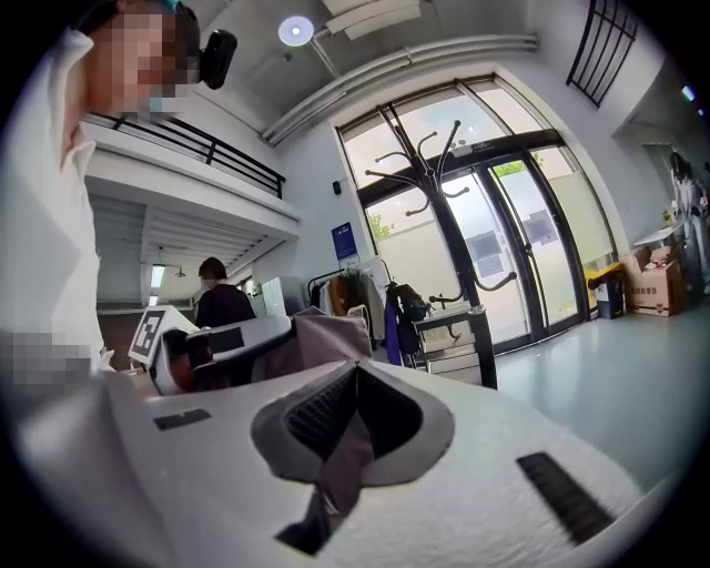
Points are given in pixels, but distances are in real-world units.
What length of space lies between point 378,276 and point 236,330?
1639 millimetres

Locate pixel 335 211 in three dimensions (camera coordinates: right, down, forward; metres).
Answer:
(-0.286, -0.960, 2.254)

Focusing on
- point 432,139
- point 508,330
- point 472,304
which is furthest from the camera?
point 432,139

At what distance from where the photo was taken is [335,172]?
90.55 inches

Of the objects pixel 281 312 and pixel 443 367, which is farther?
pixel 281 312

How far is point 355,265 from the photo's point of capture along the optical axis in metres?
1.93

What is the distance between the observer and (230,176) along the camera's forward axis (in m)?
1.56

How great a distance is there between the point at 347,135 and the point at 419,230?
8.238 ft

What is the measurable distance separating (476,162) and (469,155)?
0.429 ft

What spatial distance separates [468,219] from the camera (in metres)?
1.83

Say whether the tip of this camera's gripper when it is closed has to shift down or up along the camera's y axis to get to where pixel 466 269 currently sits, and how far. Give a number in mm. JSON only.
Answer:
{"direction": "up", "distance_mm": 84}

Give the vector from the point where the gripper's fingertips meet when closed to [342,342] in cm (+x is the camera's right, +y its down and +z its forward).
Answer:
(-0.7, 1.2, 6.0)

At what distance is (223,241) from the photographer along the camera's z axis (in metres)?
2.48

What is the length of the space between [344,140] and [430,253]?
2.77m

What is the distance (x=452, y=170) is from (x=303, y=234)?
2.34m

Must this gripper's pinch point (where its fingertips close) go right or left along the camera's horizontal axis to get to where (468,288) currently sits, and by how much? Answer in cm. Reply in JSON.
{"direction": "right", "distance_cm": 34.1}

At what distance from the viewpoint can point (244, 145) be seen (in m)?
2.19

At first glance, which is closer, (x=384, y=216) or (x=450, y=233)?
(x=450, y=233)

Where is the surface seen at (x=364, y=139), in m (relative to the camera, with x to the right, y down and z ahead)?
(0.158, -2.618, 2.592)

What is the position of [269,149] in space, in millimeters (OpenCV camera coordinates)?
(-1816, -2727, 2753)

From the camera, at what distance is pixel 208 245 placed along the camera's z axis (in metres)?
2.41

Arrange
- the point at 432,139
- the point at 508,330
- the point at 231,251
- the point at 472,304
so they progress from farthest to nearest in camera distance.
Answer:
the point at 231,251
the point at 432,139
the point at 508,330
the point at 472,304

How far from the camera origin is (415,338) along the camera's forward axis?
61.20 inches

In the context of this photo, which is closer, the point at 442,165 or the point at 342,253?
the point at 442,165

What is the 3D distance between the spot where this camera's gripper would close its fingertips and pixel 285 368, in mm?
90

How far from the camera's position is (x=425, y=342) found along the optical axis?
72.92 inches

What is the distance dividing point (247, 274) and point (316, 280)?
7.691 ft
